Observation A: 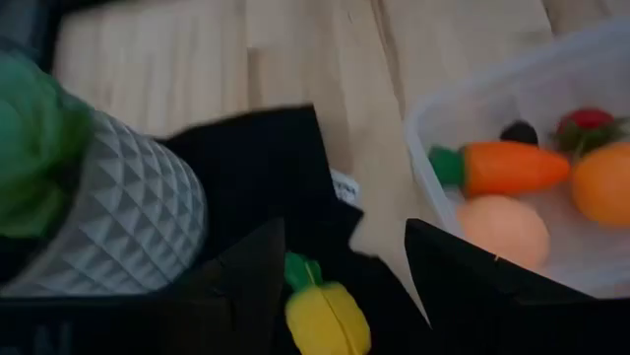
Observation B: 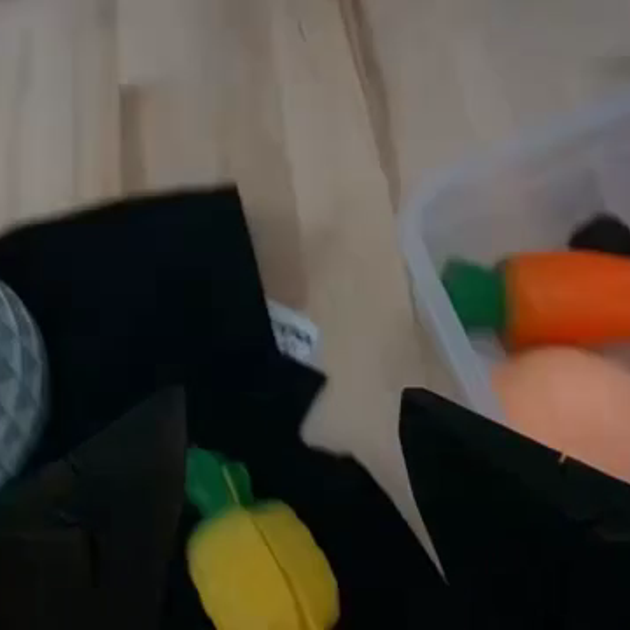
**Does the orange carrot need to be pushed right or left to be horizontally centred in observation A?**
left

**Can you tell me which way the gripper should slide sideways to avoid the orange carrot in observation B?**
left

